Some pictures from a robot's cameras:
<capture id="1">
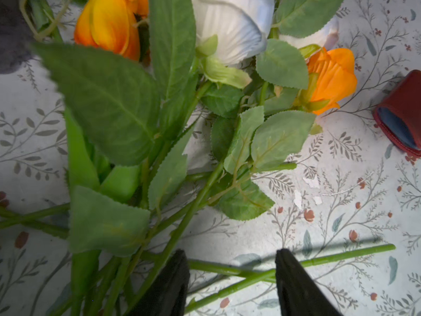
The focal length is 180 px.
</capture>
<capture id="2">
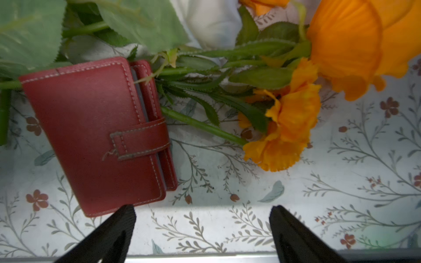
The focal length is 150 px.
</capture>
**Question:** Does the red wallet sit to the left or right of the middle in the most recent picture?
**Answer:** left

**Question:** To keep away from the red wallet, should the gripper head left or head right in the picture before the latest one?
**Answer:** left

